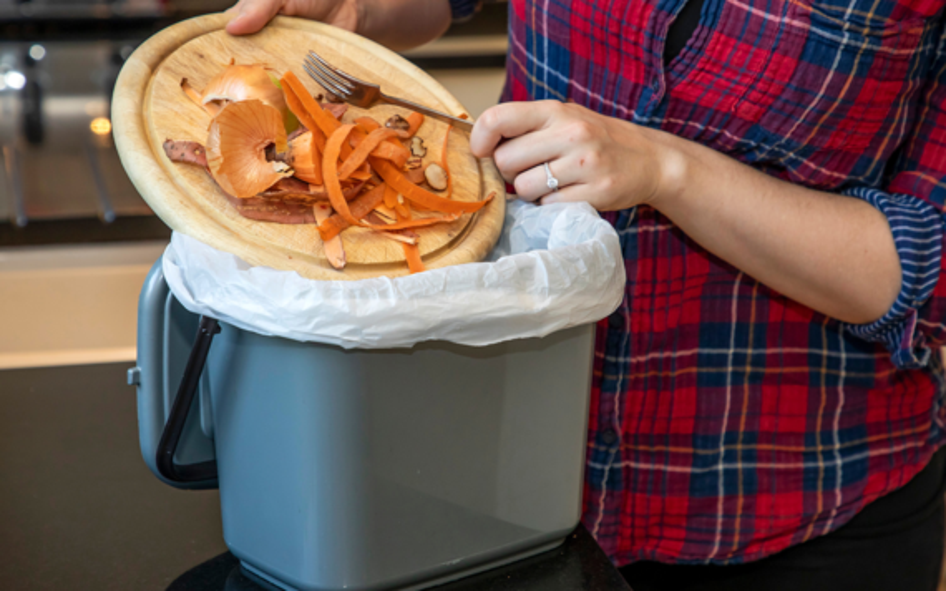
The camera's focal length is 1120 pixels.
[INFO] which farther the white plastic bag liner at (420, 304) or the metal fork at (367, 92): The metal fork
